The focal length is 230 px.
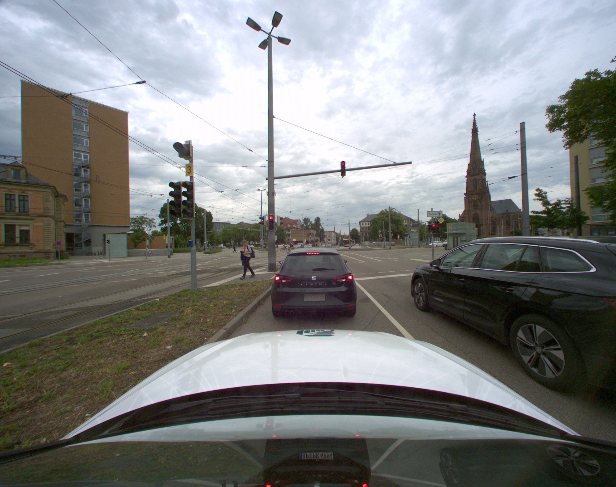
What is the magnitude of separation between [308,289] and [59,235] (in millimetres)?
55006

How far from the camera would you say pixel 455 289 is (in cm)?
388

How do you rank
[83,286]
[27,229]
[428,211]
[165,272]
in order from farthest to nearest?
[27,229] → [428,211] → [165,272] → [83,286]

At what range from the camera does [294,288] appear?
4283 millimetres

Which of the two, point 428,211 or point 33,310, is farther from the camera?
point 428,211

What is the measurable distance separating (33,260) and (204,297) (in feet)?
138

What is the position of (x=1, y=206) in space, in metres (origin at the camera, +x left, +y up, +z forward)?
(41.41, 4.64, 30.75)

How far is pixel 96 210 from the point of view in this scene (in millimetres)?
57477

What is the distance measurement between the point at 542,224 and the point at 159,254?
59434mm

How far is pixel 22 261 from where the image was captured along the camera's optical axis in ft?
97.0

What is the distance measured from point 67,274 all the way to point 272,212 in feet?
48.3

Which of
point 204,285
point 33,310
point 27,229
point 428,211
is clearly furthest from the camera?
point 27,229

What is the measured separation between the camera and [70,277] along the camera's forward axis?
13684 millimetres

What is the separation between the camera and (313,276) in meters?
4.31

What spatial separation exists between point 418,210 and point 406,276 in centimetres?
4958

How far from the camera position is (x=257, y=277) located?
1067 cm

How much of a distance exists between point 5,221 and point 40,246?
4531mm

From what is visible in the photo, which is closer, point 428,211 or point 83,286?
point 83,286

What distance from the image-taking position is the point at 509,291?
2918mm

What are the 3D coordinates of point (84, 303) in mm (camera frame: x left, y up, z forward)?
(6551, -1738, 6631)

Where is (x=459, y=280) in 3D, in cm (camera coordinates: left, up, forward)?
(-245, -64, 385)

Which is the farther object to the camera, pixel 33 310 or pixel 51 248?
pixel 51 248

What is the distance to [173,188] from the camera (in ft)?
22.8
